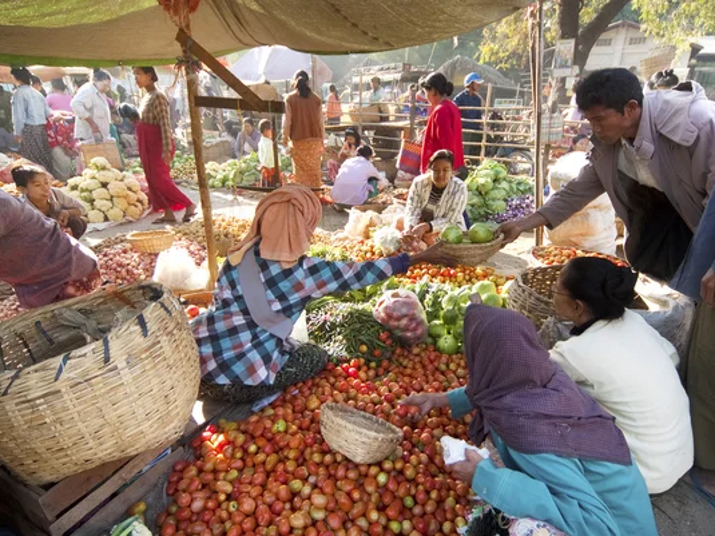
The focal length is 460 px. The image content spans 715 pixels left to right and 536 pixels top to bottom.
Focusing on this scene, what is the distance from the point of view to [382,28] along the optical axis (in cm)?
344

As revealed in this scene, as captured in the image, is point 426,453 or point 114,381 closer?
point 114,381

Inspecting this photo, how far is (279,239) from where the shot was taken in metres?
2.36

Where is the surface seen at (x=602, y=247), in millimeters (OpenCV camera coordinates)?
(2660, -219, 4907)

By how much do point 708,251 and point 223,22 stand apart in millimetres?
3896

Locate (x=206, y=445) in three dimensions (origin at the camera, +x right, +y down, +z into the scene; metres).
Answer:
(-0.77, 0.91, 2.37)

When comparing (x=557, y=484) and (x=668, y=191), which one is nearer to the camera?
(x=557, y=484)

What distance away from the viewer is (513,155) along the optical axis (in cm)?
1077

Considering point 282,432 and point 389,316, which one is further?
point 389,316

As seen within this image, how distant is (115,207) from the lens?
733cm

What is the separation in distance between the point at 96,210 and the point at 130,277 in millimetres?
3172

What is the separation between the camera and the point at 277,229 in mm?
2356

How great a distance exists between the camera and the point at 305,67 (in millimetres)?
15680

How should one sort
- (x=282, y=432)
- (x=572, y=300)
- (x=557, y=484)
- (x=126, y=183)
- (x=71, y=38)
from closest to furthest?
(x=557, y=484), (x=572, y=300), (x=282, y=432), (x=71, y=38), (x=126, y=183)

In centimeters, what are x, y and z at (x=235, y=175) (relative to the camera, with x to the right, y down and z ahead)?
(-248, -189, 945)

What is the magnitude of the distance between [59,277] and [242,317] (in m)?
1.39

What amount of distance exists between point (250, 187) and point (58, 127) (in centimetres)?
903

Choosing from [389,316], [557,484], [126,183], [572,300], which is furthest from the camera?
[126,183]

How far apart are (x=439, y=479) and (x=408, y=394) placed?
23.7 inches

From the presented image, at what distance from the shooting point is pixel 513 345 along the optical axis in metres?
1.65

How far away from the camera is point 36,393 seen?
1.64m

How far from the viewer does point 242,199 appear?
921 cm

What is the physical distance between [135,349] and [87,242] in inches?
203
